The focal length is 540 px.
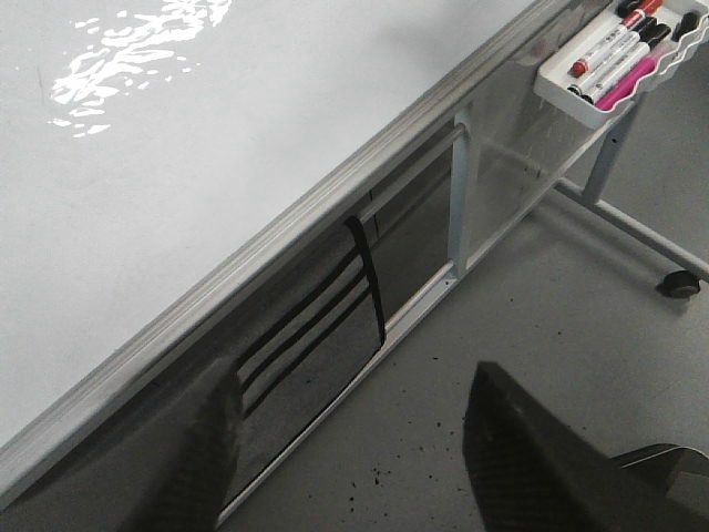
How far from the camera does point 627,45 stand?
0.570 m

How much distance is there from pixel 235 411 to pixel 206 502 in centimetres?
1.8

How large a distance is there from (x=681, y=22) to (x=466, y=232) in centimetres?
31.6

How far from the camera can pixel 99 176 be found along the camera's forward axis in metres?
0.274

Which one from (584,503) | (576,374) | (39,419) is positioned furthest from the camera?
(576,374)

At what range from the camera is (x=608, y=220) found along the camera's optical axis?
46.66 inches

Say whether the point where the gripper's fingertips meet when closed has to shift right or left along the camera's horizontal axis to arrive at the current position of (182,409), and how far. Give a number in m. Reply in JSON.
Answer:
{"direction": "left", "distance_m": 0.027}

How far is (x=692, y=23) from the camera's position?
22.87 inches

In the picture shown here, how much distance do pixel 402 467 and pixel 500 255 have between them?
0.500 metres

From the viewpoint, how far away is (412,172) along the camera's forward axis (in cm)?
47.8

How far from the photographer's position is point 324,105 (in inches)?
12.93

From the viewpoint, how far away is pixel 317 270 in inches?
17.59

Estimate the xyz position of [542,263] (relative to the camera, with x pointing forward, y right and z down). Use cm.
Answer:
(120.7, 41.2, 4.3)

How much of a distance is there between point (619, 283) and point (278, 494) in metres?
0.811

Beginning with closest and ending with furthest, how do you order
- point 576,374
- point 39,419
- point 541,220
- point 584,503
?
point 584,503, point 39,419, point 576,374, point 541,220

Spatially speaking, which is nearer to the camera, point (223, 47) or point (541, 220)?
point (223, 47)

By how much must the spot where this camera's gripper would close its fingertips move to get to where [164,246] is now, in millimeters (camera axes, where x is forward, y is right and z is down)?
(180, -102, -31)

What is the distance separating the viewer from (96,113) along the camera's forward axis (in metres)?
0.270

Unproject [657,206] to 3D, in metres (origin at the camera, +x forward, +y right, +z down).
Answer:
(1.242, 0.681, -0.083)

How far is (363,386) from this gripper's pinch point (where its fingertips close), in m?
1.029

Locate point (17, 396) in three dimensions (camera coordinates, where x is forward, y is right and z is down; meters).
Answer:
(0.273, -0.167, 0.075)

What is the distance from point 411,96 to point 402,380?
33.07 inches

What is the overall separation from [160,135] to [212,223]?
0.054 m

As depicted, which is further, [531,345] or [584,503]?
[531,345]

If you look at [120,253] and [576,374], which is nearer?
[120,253]

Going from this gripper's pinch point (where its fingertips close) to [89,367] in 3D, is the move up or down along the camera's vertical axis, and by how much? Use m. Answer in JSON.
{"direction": "down", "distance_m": 0.031}

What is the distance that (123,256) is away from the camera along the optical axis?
0.938 feet
